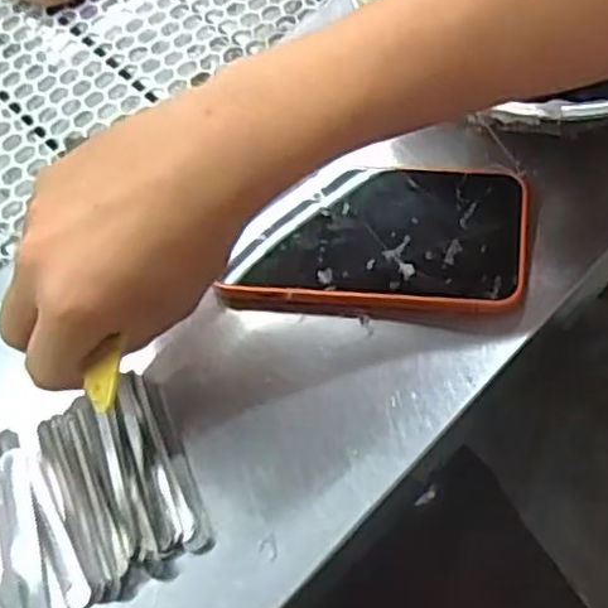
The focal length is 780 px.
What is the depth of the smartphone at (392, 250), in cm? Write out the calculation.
Opposite edges: (215, 284), (526, 282)
True span parallel to the image plane ≈ 16.3 cm
Apparent span = √((526 − 215)² + (284 − 282)²) = 311 px
Depth = focal length × true span ÷ apparent span = 780 × 16.3 ÷ 311 = 40.9 cm
